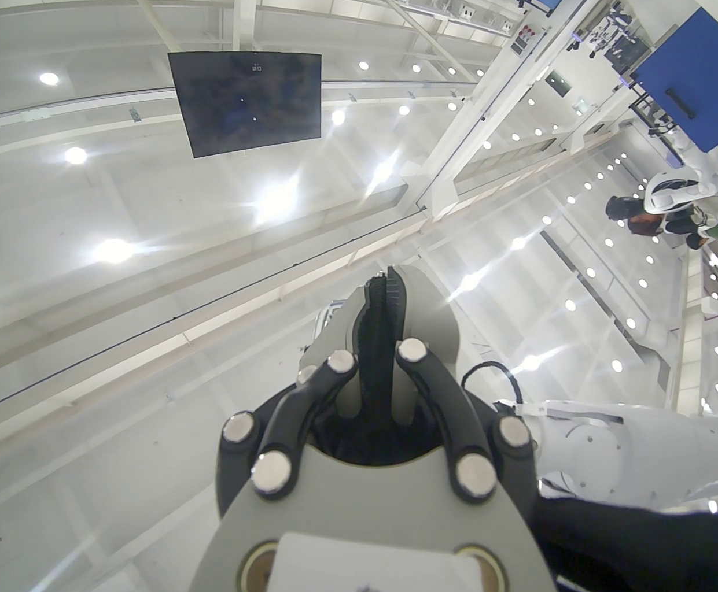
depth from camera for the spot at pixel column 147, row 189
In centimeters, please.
The depth is 339.1 centimeters.

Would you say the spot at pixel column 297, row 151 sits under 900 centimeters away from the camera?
yes

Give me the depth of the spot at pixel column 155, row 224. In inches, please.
It's roughly 131.8 inches from the lens.

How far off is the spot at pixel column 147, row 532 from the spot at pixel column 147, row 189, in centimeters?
I'd say 386.6 centimeters.

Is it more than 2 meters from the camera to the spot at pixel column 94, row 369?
yes

